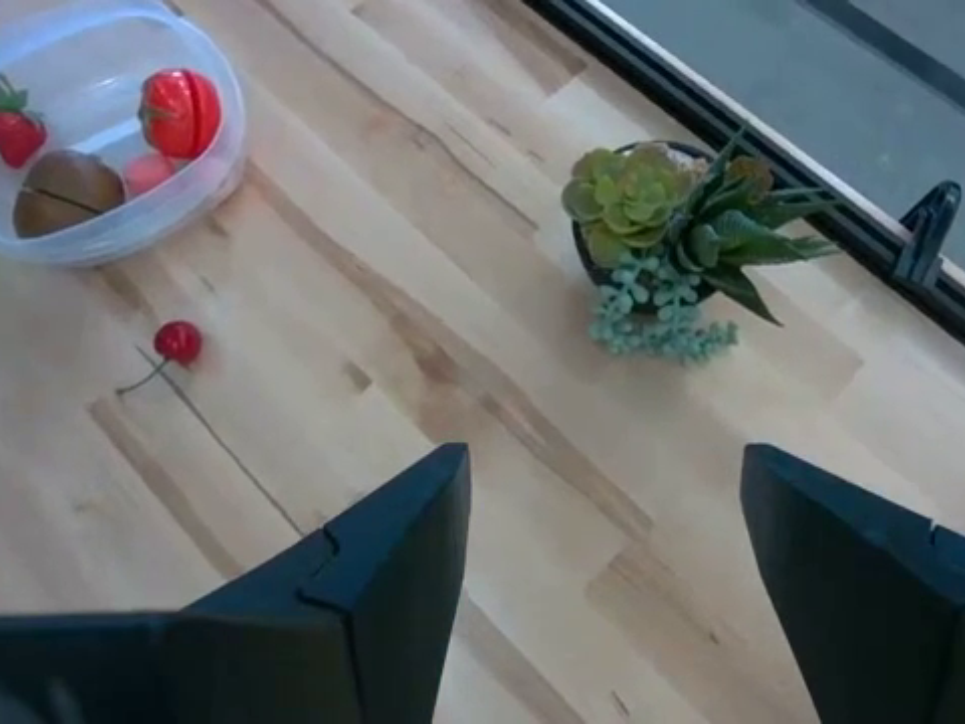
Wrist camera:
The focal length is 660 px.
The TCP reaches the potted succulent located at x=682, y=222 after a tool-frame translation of 5.0 cm right, 0.6 cm up and 23.9 cm forward.
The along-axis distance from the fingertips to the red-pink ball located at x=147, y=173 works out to 31.9 cm.
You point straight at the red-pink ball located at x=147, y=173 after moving 26.7 cm left and 2.4 cm up.
